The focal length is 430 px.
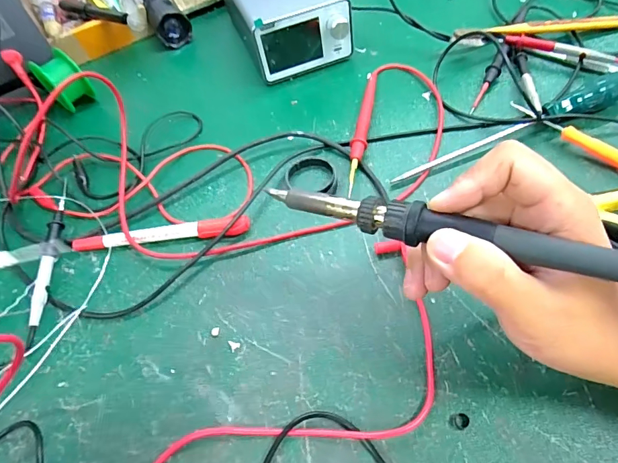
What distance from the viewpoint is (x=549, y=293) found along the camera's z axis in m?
0.179

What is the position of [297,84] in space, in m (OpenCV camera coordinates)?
(-0.011, -0.151, 0.442)

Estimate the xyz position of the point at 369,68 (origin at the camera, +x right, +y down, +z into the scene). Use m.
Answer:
(0.063, -0.167, 0.435)

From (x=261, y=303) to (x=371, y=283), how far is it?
0.081 meters

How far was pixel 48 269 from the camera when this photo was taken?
1.117 ft

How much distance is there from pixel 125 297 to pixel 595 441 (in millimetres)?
324

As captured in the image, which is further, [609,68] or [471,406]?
[609,68]

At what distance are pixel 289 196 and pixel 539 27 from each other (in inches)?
13.73

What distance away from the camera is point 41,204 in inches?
15.27

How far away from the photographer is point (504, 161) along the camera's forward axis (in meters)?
0.182

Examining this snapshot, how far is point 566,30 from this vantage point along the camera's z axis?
1.363 feet

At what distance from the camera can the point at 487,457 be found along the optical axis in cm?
24.0

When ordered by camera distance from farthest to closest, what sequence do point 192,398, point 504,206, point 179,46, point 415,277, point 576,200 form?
point 179,46 > point 192,398 > point 415,277 > point 504,206 > point 576,200

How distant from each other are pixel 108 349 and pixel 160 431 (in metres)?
0.072

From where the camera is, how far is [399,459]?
24.5 centimetres

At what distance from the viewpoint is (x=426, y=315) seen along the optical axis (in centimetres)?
28.7

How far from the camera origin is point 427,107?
0.396m

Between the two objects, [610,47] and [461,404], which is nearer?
[461,404]

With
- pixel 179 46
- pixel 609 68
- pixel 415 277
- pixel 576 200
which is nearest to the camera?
pixel 576 200

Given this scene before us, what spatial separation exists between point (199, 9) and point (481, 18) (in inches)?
12.80

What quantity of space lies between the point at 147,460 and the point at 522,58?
45.3 centimetres

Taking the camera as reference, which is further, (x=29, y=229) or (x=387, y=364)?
(x=29, y=229)

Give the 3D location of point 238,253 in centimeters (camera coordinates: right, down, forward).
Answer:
(-5.4, 1.7, 33.8)
